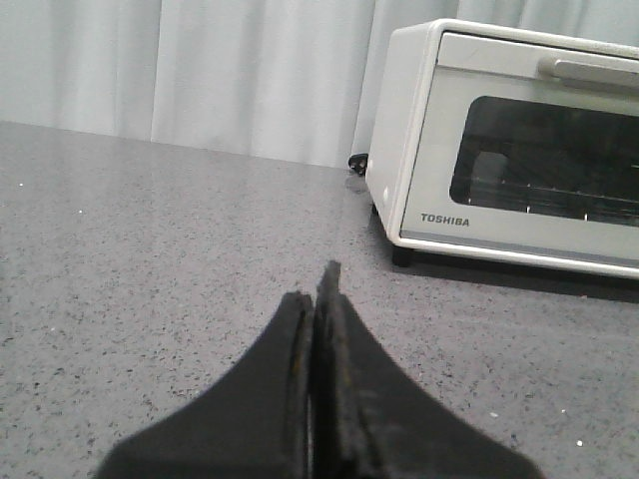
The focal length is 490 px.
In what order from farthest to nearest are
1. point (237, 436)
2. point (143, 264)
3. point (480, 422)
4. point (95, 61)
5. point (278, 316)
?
point (95, 61) → point (143, 264) → point (480, 422) → point (278, 316) → point (237, 436)

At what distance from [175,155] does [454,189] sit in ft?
1.504

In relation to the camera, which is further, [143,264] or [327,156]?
[327,156]

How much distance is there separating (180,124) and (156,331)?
528 millimetres

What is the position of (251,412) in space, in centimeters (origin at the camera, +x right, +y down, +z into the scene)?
(-0.9, 2.7, 6.7)

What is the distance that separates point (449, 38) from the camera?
357 millimetres

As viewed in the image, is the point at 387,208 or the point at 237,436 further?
the point at 387,208

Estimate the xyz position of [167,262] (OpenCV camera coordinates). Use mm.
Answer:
(-119, 36, 383)

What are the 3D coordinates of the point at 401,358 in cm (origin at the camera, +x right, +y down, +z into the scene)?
(5.0, 8.7, 30.2)

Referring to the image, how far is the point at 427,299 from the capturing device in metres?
0.385

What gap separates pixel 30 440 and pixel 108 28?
2.127ft

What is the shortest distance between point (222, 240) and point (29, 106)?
1.650 ft

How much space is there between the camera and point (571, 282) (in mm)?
456

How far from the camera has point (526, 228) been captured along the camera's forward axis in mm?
408

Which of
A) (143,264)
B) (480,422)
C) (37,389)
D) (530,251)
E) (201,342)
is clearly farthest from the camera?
(530,251)

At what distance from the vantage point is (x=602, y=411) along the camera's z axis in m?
0.281

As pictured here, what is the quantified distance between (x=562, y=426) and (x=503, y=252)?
161mm

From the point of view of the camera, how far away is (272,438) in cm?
6.0

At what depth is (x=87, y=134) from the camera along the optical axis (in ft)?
2.523

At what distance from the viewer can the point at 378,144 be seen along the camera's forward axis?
1.715 feet

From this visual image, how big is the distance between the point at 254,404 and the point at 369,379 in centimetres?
2.0

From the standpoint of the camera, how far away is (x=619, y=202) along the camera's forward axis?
15.79 inches

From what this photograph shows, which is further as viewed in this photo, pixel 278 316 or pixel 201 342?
pixel 201 342
